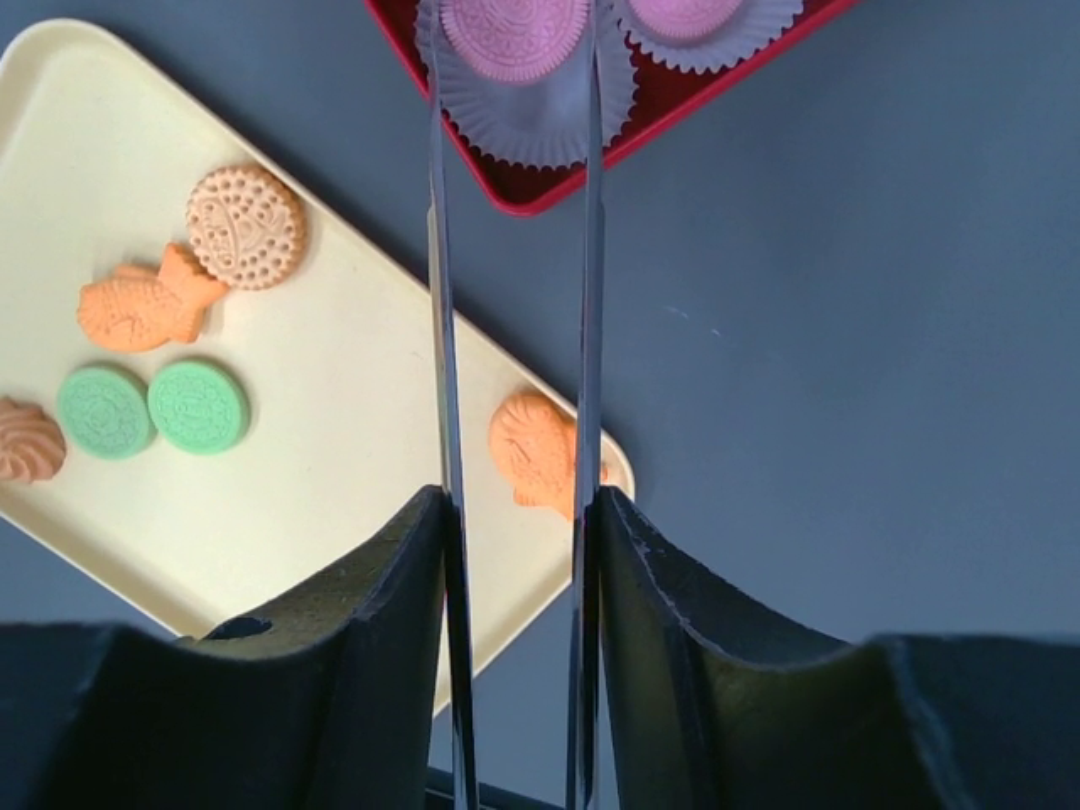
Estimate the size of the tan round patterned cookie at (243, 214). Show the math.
Physical size ≈ 4.8 cm
Edges: (234, 165), (259, 289)
Size in pixels = √((259 − 234)² + (289 − 165)²) = 126 px
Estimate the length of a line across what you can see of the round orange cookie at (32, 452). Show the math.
Physical size ≈ 3.6 cm
Edges: (32, 405), (32, 481)
Size in pixels = 481 − 405 = 76 px
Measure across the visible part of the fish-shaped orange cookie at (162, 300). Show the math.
Physical size ≈ 5.8 cm
Edges: (87, 333), (214, 279)
Size in pixels = √((214 − 87)² + (333 − 279)²) = 138 px
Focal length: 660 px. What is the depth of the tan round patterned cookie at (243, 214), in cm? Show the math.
Depth = focal length × physical size ÷ size in pixels = 660 × 4.8 ÷ 126 = 25.1 cm
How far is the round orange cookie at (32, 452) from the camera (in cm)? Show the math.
Depth = focal length × physical size ÷ size in pixels = 660 × 3.6 ÷ 76 = 31.3 cm
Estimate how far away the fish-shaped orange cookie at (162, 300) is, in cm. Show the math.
Depth = focal length × physical size ÷ size in pixels = 660 × 5.8 ÷ 138 = 27.7 cm
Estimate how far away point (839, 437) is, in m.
0.283
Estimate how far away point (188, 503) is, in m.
0.317
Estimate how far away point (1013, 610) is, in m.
0.303
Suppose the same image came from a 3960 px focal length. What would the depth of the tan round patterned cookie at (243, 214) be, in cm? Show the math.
Depth = focal length × physical size ÷ size in pixels = 3960 × 4.8 ÷ 126 = 150.9 cm
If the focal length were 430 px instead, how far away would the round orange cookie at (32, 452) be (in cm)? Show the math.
Depth = focal length × physical size ÷ size in pixels = 430 × 3.6 ÷ 76 = 20.4 cm
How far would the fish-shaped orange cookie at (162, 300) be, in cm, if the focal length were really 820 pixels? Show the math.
Depth = focal length × physical size ÷ size in pixels = 820 × 5.8 ÷ 138 = 34.5 cm
